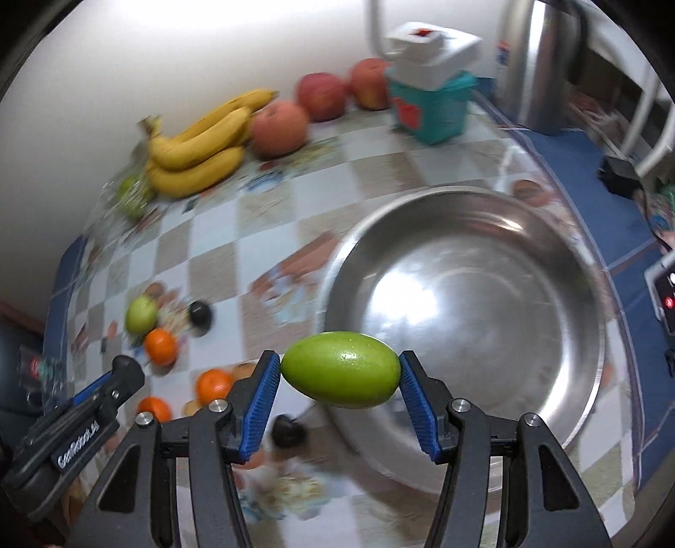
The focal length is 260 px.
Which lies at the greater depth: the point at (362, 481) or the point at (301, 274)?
the point at (301, 274)
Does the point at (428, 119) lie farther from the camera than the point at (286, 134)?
no
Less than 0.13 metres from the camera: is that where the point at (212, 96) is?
no
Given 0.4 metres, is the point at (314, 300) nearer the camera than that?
yes
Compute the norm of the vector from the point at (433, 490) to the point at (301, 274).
0.197 metres
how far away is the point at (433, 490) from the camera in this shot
0.117 metres
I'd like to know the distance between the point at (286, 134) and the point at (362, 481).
0.349 metres
